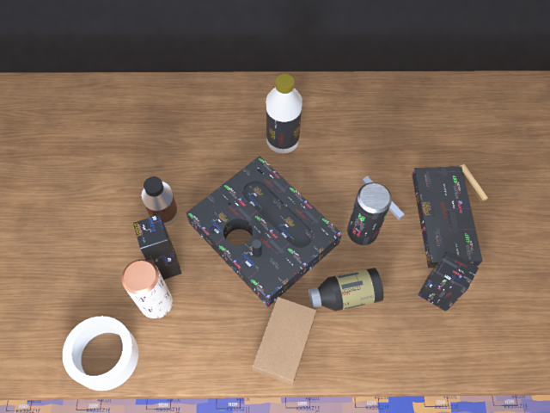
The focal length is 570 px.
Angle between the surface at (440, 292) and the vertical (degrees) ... 0
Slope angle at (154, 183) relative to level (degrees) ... 0
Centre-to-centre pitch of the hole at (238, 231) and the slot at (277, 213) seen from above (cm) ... 7.3
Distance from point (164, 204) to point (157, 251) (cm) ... 10.8
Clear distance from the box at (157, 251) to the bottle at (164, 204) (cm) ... 5.0
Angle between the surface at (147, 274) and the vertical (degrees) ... 90
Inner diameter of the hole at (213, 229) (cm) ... 1.3
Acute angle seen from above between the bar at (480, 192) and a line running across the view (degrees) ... 65
